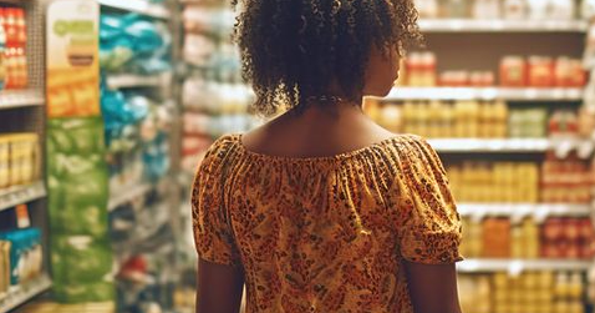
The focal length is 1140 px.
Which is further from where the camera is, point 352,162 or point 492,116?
point 492,116

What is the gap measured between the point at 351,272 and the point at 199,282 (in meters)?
0.35

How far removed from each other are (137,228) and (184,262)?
0.92 m

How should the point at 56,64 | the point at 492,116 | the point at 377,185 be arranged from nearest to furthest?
the point at 377,185, the point at 56,64, the point at 492,116

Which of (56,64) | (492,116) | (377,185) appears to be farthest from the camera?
(492,116)

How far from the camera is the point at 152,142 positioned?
21.0ft

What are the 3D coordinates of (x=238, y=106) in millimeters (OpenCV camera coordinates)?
(-370, -311, 7107)

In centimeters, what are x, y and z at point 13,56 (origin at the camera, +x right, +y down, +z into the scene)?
(-115, -40, 458)

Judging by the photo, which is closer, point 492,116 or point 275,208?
point 275,208

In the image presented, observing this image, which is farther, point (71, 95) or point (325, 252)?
point (71, 95)

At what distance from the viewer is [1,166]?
4.40 metres

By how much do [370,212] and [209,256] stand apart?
1.15 feet

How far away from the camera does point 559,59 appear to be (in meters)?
7.16

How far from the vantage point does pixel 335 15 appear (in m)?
2.06

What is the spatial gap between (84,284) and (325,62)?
3.14 m

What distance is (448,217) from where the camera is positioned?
2098mm

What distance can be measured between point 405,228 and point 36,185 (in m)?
3.04

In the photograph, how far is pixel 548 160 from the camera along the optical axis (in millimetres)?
7114

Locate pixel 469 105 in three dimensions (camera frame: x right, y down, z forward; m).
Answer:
(1.07, -0.32, 7.09)

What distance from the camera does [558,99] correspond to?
23.9 feet

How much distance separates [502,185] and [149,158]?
2.24 meters

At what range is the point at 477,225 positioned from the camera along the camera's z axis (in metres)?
7.11

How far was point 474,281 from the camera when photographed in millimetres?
7191
